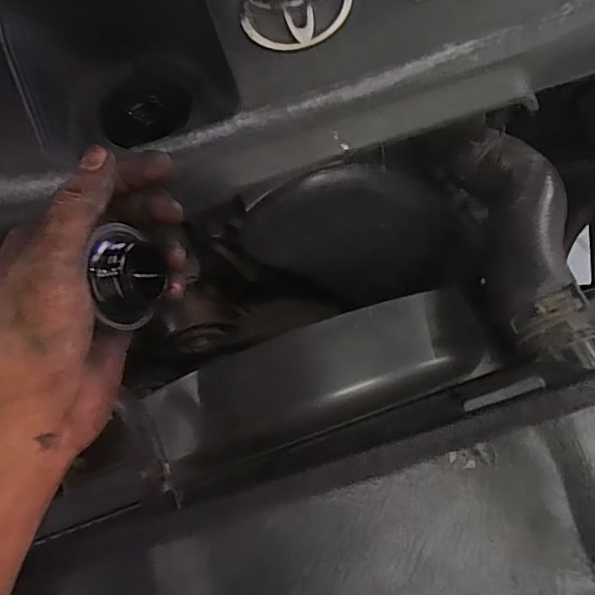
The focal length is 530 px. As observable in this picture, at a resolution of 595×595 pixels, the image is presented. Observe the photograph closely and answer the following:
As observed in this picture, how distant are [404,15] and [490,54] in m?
0.061

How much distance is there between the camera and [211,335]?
1.620ft

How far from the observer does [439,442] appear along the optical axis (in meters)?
0.276

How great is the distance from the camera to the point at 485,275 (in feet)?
1.219

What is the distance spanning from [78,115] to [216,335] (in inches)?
8.98

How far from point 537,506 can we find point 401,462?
0.069 metres

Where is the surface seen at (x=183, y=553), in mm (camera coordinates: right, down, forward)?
(-55, 124, 257)

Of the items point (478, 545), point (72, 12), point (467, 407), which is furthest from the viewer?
point (72, 12)

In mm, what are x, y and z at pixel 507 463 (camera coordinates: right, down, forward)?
(107, 84, 270)

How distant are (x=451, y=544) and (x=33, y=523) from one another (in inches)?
7.88

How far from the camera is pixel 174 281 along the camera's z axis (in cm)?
28.3

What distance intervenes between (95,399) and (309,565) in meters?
0.133

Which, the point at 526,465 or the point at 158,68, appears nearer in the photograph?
the point at 526,465

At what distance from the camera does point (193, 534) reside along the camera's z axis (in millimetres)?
261

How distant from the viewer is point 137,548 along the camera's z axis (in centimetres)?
25.7

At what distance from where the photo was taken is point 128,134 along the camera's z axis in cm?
34.6

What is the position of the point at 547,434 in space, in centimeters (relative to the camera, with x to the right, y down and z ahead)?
(12.7, 6.9, 26.9)

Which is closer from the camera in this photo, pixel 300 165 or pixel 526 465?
pixel 526 465

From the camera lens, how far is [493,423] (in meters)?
0.276

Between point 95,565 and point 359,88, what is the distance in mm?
301

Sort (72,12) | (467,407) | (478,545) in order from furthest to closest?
(72,12) → (467,407) → (478,545)

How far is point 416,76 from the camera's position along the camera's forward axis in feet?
1.110
